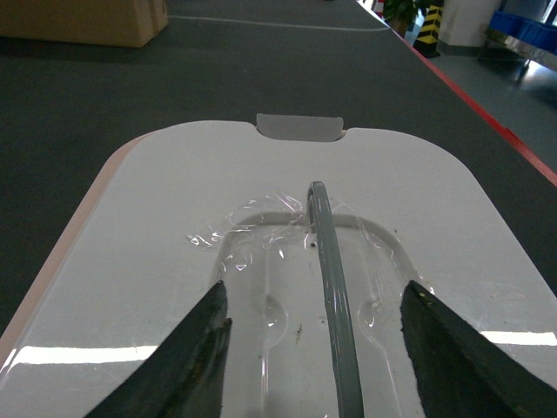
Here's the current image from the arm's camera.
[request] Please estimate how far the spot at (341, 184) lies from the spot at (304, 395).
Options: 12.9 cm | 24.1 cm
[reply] 12.9 cm
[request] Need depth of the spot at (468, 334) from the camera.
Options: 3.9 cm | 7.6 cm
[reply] 7.6 cm
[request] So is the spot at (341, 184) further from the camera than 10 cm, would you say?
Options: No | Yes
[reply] Yes
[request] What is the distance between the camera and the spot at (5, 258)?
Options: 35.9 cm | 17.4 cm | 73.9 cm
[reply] 35.9 cm
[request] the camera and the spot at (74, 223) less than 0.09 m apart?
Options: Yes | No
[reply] No
